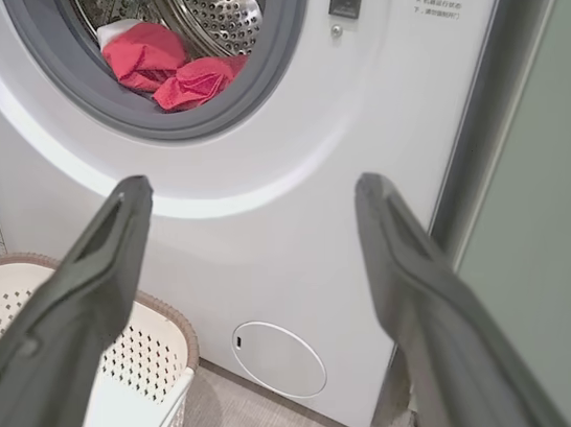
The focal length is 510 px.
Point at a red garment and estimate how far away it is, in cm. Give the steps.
Location: (205, 75)
Edge pixels: (161, 106), (233, 56)
Size in pixels = sqrt((233 - 161)^2 + (106 - 56)^2) = 88 px
Actual size: about 9.7 cm
Depth = focal length * actual size / size in pixels = 510 * 9.7 / 88 = 56.2 cm
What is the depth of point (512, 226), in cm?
40.7
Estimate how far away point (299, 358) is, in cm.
56.8
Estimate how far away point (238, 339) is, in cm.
60.2
